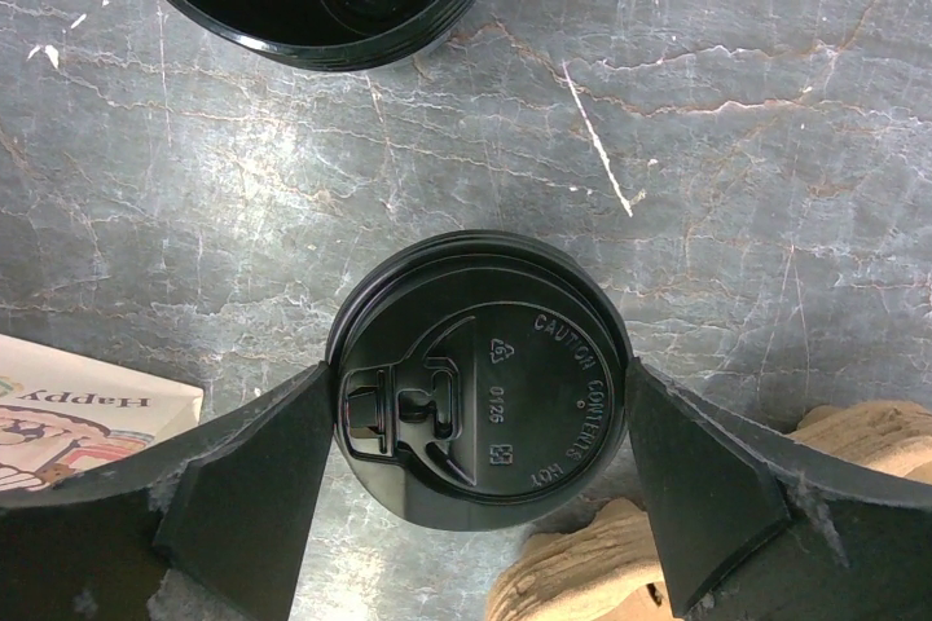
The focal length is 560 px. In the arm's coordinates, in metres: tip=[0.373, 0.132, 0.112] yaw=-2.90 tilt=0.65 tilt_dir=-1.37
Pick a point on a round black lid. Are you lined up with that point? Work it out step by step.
Round black lid: at (478, 342)
Going straight down, the gripper lands at: (479, 375)
Gap right in the picture ≈ 0.000 m
Gap up in the picture ≈ 0.011 m
Picture right, in the arm's axes = (cos(yaw), sin(yaw)) = (cos(-2.90), sin(-2.90)) = (-0.971, -0.239)
Picture up, in the arm's axes = (-sin(yaw), cos(yaw)) = (0.239, -0.971)
Move = gap right × picture right + gap up × picture up = 0.000 × (-0.971, -0.239) + 0.011 × (0.239, -0.971) = (0.003, -0.011) m
Goal = tip + move = (0.373, 0.132) + (0.003, -0.011) = (0.376, 0.121) m
Length of the move = √(0.003² + (-0.011)²) = 0.011 m
Lined up (within 0.02 m)? 0.011 < 0.02, so yes
